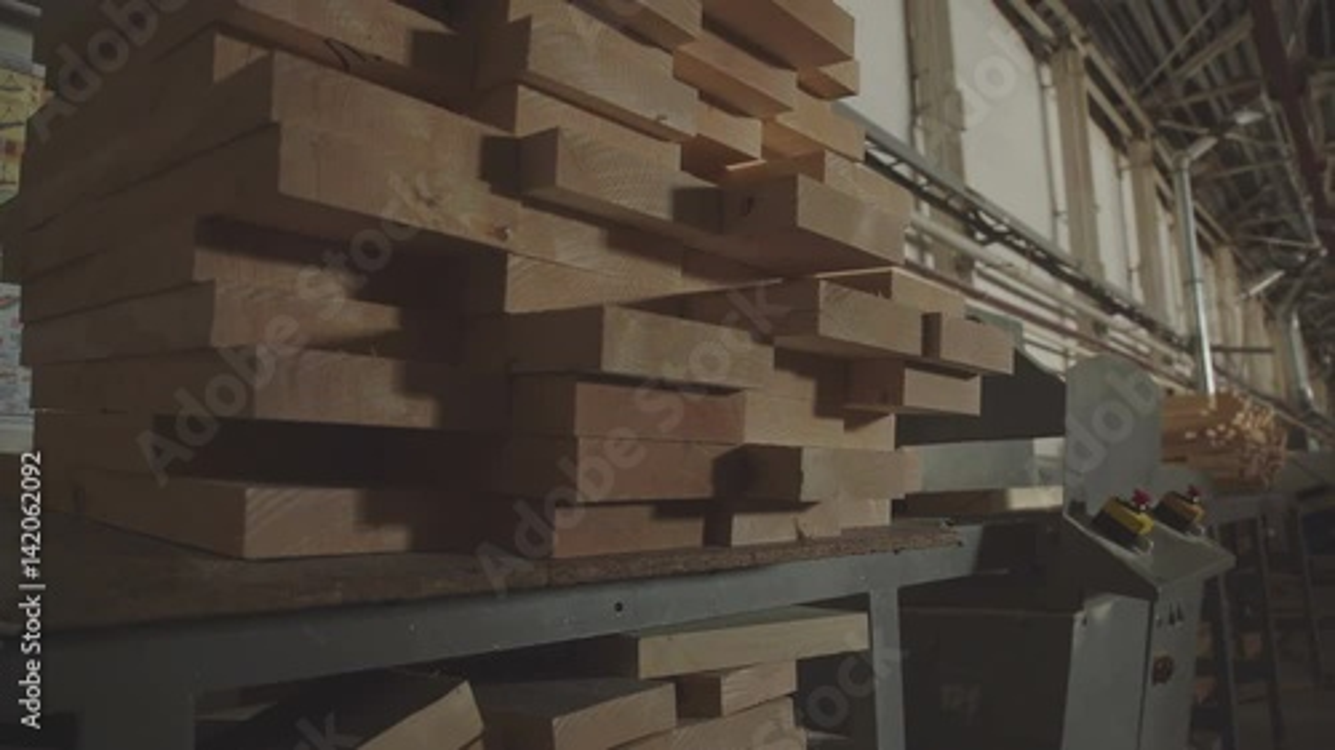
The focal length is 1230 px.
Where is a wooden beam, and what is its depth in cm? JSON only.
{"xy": [295, 198], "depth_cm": 92.0}
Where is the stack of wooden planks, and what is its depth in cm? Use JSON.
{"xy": [594, 703], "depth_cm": 111.6}
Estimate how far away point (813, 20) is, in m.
1.33
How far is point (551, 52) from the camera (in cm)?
106.3
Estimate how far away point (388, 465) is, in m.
1.12
